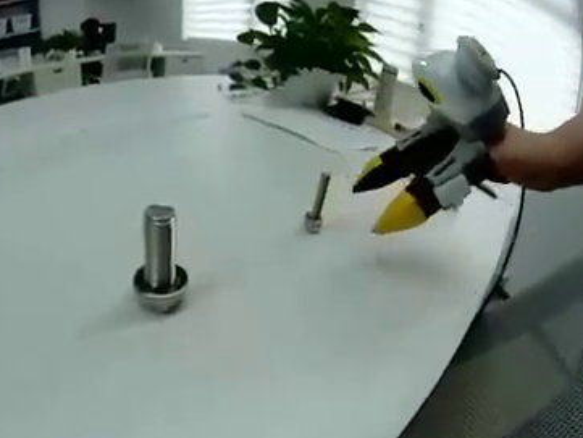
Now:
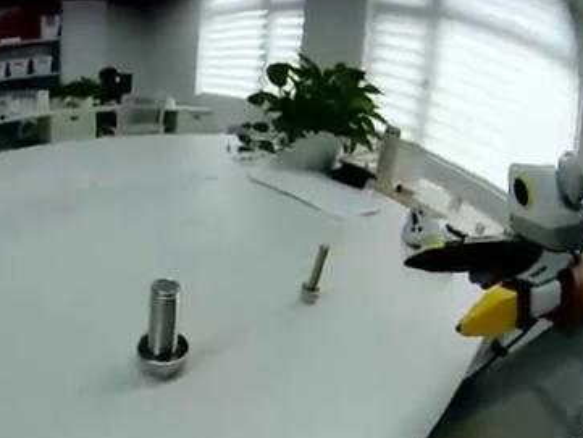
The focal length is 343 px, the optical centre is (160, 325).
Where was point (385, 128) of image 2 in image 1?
[381, 67]
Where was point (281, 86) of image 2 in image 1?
[272, 25]
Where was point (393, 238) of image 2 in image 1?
hidden
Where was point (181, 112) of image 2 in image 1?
[169, 57]
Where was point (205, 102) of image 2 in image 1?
[194, 46]
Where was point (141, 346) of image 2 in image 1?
[137, 279]
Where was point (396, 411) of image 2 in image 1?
[407, 345]
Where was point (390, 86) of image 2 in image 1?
[385, 27]
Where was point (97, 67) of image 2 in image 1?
[79, 19]
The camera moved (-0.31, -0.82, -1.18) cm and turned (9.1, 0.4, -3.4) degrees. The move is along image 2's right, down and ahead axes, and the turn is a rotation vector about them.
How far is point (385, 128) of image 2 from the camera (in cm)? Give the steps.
Same point in image 1: (381, 67)
Lens distortion: too large to triangulate
Depth by eye ≈ 84.0 cm
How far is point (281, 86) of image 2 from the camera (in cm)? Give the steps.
Same point in image 1: (272, 25)
Lens distortion: too large to triangulate
Depth by eye ≈ 76.7 cm
